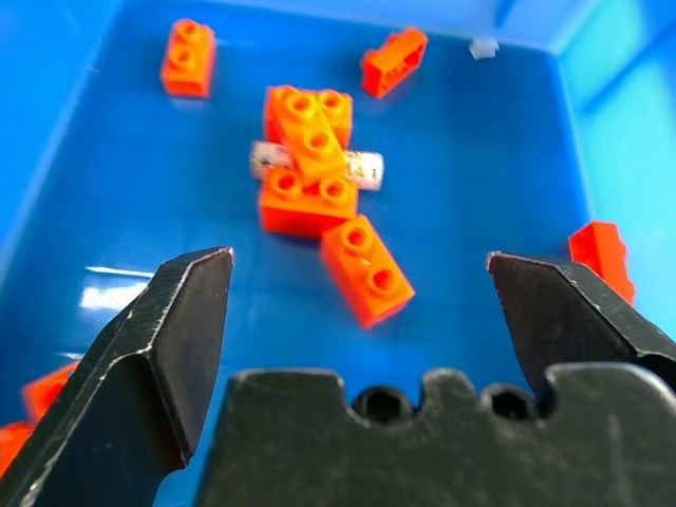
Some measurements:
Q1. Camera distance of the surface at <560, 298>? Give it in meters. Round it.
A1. about 0.07 m

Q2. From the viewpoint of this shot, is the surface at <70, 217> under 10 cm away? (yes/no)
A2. no

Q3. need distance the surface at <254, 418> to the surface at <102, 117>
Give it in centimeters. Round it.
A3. about 19 cm

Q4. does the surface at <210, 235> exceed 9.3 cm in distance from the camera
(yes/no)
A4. yes

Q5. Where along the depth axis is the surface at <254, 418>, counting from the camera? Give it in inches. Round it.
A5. about 2 in

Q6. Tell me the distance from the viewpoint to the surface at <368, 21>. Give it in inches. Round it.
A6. about 9 in

